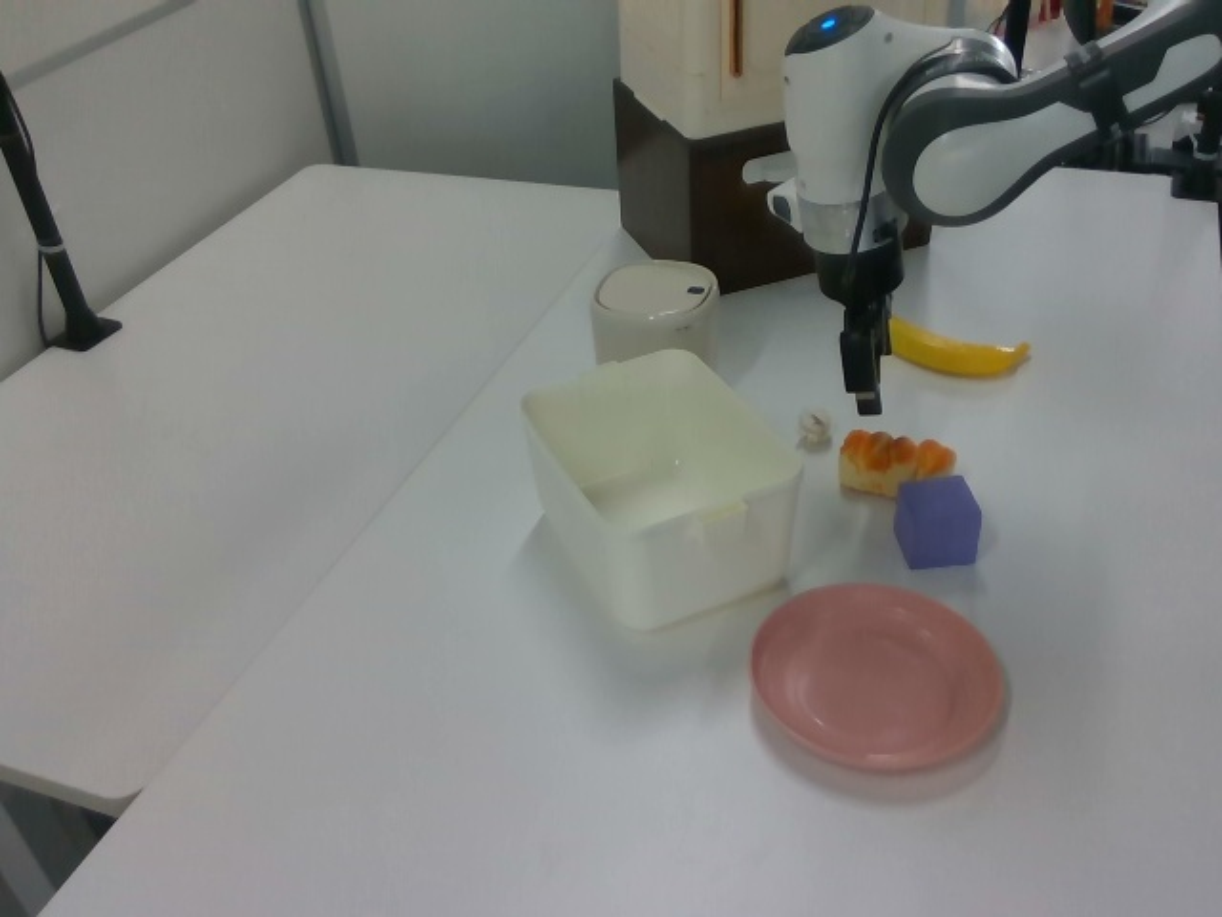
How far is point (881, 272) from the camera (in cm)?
98.8
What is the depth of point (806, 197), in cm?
96.0
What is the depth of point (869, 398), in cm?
104.8
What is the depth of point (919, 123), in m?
0.816
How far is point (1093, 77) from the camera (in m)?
0.775
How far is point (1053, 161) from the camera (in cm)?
81.3
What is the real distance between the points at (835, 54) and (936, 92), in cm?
8.6
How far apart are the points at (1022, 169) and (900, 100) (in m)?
0.112
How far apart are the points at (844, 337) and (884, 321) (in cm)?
5.3
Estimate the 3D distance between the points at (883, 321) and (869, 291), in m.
0.044
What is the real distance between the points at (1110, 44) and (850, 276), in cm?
27.8
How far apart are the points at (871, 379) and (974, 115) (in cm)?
27.1
